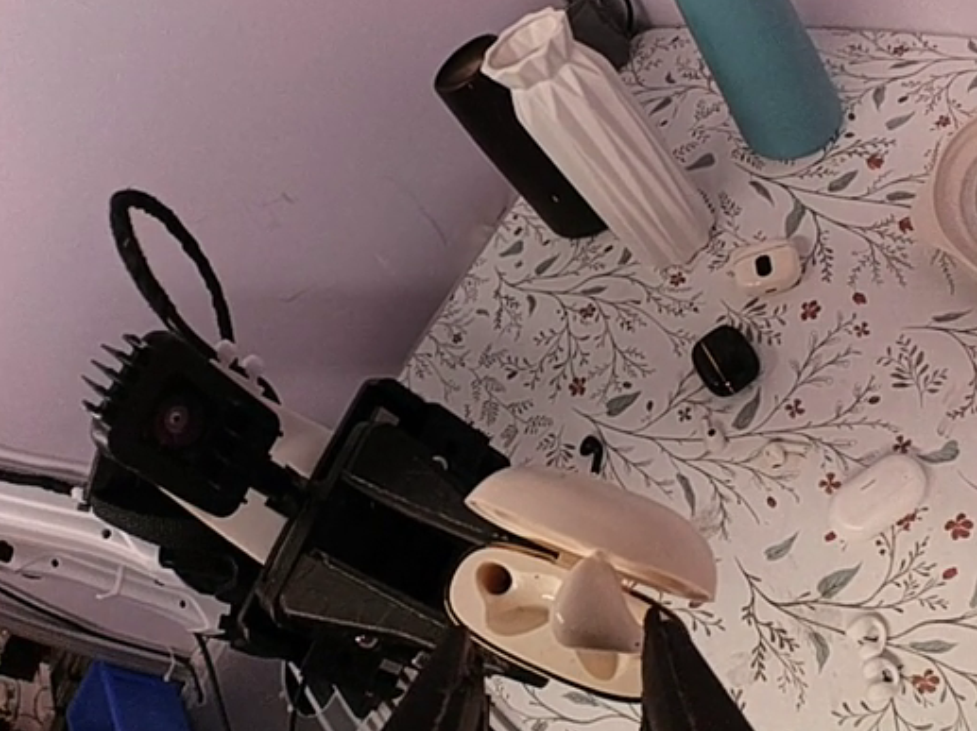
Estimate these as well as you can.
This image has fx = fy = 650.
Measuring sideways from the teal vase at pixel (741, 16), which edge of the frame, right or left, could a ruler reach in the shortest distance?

Right.

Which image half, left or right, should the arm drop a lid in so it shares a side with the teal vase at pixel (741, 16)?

Right.

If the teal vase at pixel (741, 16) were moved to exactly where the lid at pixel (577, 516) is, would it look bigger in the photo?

Yes.

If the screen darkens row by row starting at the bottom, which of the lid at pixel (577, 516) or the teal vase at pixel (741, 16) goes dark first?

The lid.

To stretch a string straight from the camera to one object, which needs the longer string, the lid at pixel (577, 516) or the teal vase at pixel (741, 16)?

The teal vase.

